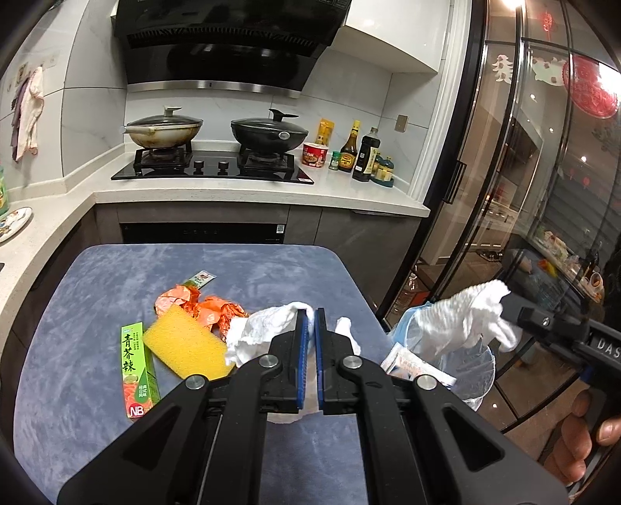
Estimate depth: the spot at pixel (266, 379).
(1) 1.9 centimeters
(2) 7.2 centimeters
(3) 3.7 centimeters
2
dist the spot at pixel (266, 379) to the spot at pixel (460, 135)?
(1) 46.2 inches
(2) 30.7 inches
1
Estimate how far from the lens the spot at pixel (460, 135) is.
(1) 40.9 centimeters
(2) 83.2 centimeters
2
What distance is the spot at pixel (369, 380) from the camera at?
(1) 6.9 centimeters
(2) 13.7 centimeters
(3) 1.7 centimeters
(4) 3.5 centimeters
1
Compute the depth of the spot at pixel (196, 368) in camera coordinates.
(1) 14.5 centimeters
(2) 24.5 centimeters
2
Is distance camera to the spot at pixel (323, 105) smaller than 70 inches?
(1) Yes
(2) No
1
